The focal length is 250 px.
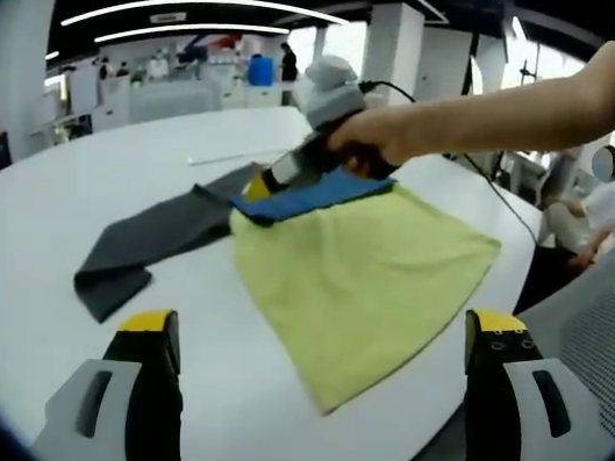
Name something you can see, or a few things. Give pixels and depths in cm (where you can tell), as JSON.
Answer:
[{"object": "dark grey sleeve", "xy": [148, 240], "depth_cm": 26.8}, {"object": "large white table", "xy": [8, 250]}, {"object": "garment", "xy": [357, 273], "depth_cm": 26.7}]

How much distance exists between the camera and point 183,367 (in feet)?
0.527

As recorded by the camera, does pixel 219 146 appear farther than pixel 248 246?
Yes

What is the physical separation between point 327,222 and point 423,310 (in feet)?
0.574

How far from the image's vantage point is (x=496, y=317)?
0.081 meters

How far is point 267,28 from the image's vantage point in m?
4.890

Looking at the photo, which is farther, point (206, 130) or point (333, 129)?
point (206, 130)

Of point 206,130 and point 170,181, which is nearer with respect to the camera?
point 170,181

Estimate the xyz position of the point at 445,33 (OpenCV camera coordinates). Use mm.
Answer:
(2791, -3969, 3212)

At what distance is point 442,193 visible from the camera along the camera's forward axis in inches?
18.52

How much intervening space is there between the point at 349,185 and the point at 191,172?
308 millimetres

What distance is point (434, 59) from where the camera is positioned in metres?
3.674

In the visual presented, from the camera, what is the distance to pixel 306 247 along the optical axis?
0.294 meters

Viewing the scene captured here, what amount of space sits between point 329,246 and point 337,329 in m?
0.114

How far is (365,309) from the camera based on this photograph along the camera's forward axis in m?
0.229

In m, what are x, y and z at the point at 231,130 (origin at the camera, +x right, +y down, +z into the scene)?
(-0.239, -0.305, 0.699)

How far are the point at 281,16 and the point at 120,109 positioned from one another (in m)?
5.423

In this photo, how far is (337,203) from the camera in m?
0.384
